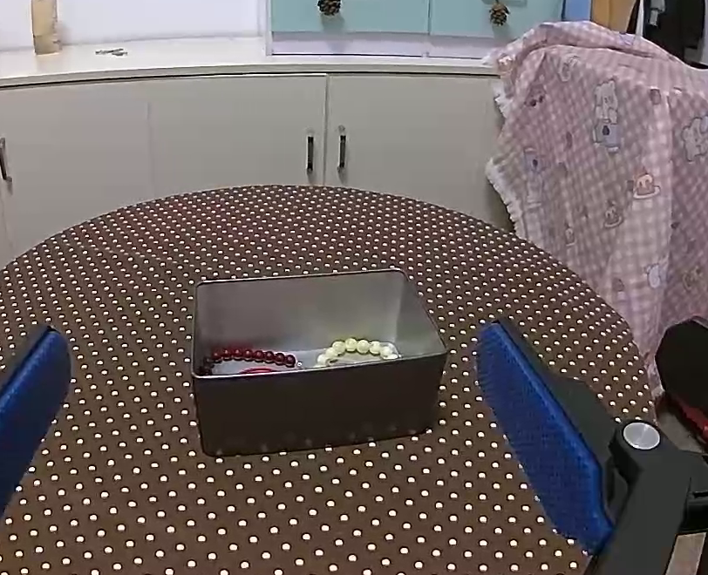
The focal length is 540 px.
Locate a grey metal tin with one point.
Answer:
[320, 409]

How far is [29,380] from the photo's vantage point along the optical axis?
91mm

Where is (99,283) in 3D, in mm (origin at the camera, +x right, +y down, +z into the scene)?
(-220, 3, 435)

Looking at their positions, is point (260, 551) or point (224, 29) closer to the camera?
point (260, 551)

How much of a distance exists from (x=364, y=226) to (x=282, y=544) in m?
0.368

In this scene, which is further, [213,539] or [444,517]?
[444,517]

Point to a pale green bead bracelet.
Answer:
(357, 348)

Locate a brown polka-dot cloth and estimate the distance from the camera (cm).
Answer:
(271, 556), 25.1 cm

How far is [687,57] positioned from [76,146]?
5.230 feet

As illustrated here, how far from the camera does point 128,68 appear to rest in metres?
0.956

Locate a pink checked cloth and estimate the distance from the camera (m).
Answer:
(663,164), 0.777 m

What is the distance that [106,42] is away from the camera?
4.150 ft

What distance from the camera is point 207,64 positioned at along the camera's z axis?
99.0 cm

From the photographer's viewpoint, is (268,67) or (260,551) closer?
(260,551)

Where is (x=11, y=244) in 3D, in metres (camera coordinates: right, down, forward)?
(-0.795, -0.072, 1.079)

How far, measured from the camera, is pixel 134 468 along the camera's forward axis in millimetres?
285

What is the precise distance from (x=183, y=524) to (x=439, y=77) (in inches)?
41.43

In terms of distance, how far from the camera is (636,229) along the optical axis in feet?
2.709

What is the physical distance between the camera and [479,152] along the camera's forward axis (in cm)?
121.1

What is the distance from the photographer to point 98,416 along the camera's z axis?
31.2 centimetres

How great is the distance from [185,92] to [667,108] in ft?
2.989

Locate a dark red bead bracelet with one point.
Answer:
[251,356]
